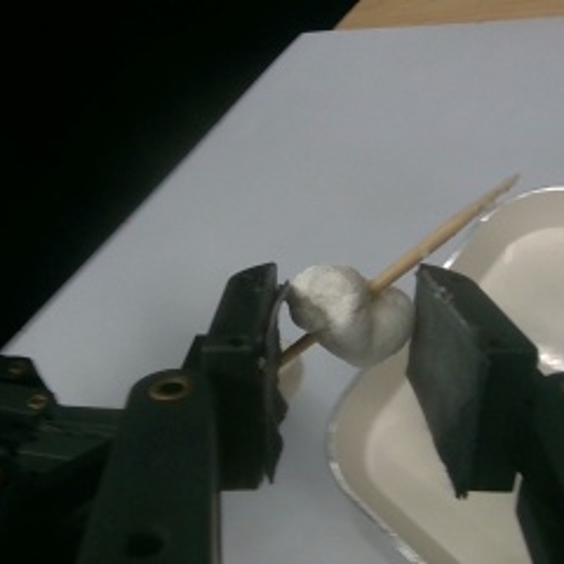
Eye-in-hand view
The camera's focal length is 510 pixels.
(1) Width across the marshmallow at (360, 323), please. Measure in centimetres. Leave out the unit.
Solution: 1.5
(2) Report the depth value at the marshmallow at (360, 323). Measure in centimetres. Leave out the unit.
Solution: 9.5
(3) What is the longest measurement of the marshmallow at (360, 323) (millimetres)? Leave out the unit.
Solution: 25
